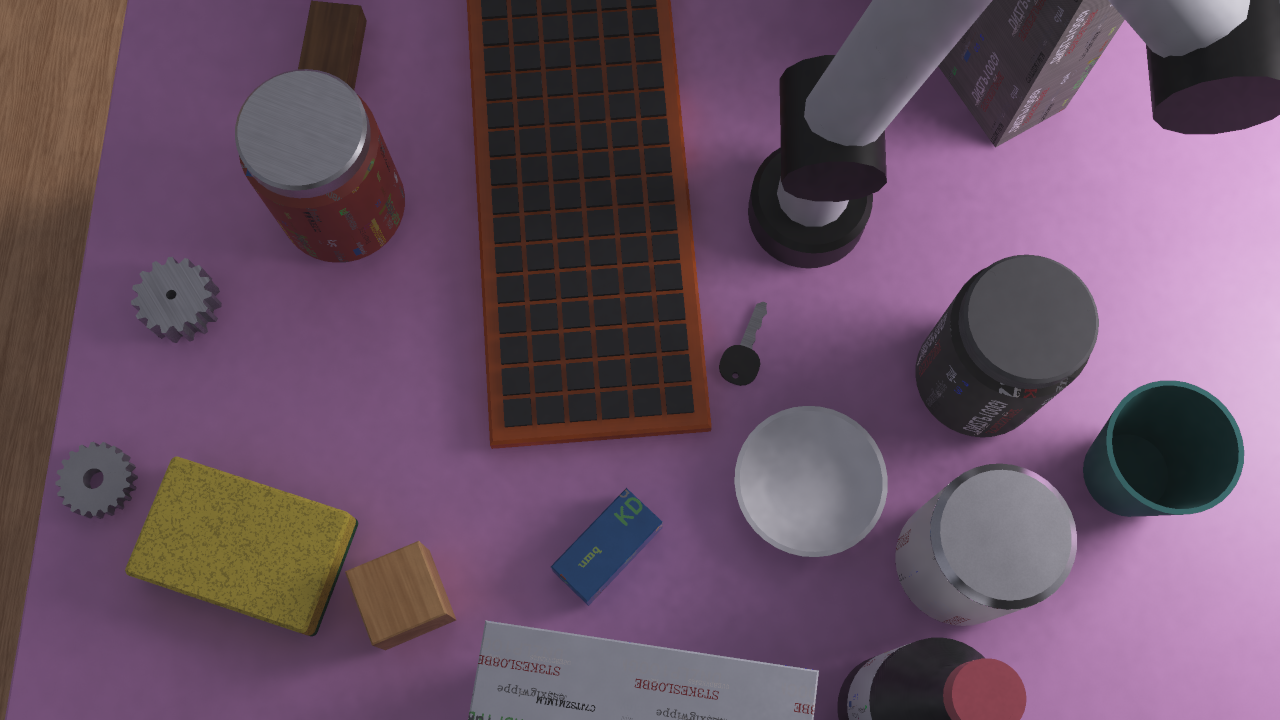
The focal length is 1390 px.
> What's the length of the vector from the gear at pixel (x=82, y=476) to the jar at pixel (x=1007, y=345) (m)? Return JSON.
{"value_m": 0.527}
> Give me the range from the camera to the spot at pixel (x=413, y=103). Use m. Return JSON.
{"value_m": 0.882}
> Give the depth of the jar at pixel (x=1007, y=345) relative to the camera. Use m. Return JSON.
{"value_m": 0.712}
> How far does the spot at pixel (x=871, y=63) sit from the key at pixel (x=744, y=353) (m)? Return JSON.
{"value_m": 0.241}
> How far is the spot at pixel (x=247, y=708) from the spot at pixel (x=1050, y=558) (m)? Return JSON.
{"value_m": 0.447}
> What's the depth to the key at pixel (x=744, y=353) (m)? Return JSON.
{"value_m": 0.835}
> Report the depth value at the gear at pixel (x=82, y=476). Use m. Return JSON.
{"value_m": 0.808}
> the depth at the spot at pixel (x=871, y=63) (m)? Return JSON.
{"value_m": 0.639}
